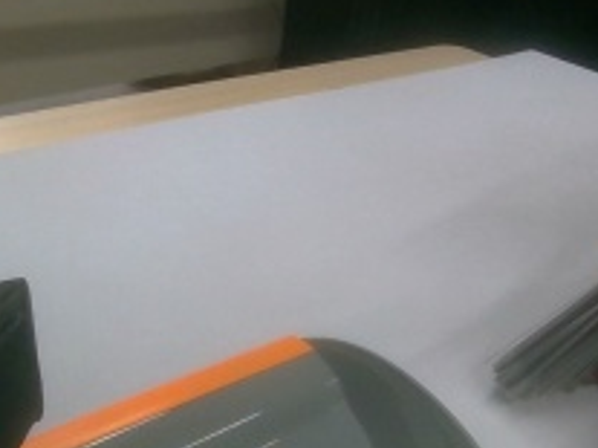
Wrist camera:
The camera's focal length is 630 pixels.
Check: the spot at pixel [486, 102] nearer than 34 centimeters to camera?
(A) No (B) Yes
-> A
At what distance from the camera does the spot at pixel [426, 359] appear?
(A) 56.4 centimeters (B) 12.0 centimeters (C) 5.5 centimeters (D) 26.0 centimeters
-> D
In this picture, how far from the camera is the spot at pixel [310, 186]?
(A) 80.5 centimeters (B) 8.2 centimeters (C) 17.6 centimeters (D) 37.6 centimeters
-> D
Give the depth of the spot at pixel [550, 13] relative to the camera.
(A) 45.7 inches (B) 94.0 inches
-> A
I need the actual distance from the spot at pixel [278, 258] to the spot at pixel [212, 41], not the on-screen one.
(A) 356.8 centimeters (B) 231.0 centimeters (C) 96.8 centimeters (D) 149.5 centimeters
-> D
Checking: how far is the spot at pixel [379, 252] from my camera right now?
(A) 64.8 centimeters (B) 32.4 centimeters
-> B
